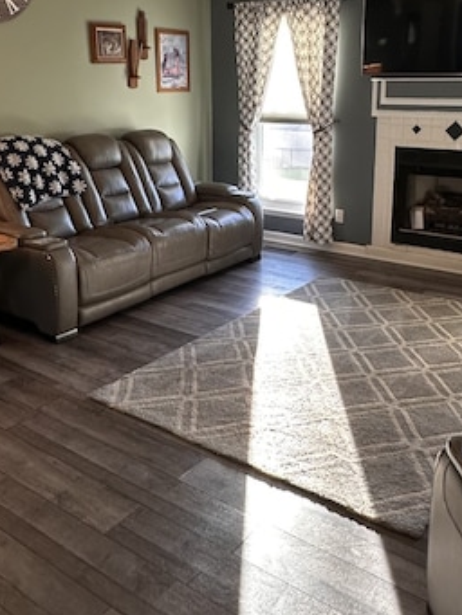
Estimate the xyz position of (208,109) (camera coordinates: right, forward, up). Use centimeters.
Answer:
(-22, 579, 204)

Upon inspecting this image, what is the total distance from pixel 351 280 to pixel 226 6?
9.50 ft

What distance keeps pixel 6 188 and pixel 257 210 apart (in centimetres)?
201

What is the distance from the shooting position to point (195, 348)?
3.47 m

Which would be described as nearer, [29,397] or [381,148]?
[29,397]

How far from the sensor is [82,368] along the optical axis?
3265mm

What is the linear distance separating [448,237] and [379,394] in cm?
230

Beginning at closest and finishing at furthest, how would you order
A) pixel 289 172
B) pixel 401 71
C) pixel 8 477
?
pixel 8 477 → pixel 401 71 → pixel 289 172

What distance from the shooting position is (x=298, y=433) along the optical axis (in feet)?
8.80

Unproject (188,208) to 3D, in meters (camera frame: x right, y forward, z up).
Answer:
(-0.34, 4.85, 0.86)

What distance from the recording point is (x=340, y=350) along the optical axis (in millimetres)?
3431

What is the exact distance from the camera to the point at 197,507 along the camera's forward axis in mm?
2284

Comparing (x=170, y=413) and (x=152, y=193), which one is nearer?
(x=170, y=413)

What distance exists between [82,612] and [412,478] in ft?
4.06

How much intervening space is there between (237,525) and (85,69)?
12.0 ft

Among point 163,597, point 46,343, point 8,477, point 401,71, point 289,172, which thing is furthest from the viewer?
point 289,172

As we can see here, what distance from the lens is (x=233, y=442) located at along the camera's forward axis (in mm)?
2621

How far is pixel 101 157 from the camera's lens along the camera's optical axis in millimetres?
4409

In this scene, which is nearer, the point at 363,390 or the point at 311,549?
the point at 311,549

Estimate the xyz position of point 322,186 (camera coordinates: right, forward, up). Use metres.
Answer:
(0.82, 5.20, 1.12)

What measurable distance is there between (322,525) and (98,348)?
68.7 inches

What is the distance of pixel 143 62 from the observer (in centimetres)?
492

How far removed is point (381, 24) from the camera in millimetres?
4356
